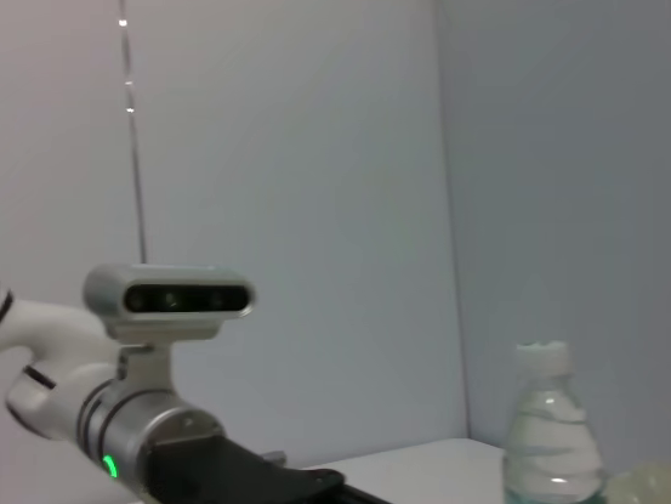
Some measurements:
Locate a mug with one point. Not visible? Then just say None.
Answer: None
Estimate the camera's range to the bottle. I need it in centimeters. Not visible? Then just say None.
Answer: Estimated at 41.5 cm.
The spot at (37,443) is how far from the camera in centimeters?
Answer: Somewhere near 77.8 cm.
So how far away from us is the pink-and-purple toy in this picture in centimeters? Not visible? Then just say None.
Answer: None
